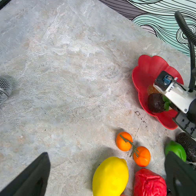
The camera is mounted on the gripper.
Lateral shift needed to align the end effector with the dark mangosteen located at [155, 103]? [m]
0.149 meters to the right
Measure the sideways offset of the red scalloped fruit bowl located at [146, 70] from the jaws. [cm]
15.3 centimeters to the right
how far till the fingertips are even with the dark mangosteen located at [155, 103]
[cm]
Approximately 26.1 centimeters
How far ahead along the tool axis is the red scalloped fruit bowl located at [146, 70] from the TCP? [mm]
Approximately 403 millimeters
